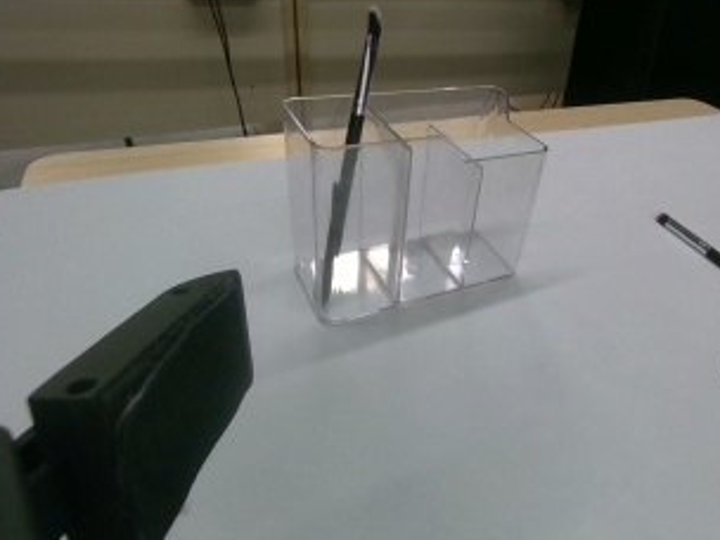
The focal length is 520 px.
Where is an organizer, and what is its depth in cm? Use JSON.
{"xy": [448, 159], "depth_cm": 24.3}
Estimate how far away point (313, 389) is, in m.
0.24
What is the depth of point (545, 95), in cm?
201.3
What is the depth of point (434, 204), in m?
0.25
